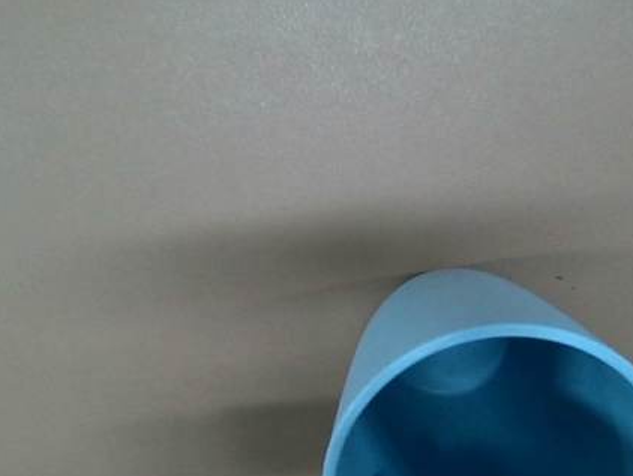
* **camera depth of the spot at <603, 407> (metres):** 0.15
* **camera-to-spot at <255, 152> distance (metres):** 0.21
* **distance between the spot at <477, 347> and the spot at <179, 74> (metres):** 0.14
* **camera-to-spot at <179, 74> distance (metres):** 0.20
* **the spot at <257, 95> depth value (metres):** 0.20
